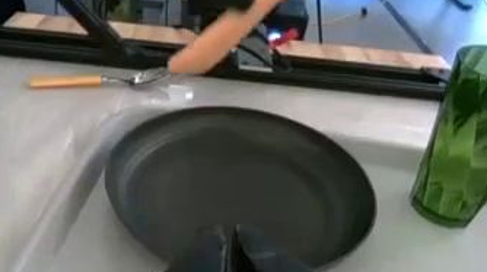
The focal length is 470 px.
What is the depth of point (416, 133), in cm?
60.8
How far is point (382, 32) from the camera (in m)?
3.31
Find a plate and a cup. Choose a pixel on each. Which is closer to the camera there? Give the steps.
Plate: pixel (236, 186), depth ~ 48.2 cm
Cup: pixel (486, 128), depth ~ 40.0 cm
Compare the depths: 40.0 < 48.2
Closer: cup
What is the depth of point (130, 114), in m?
0.57
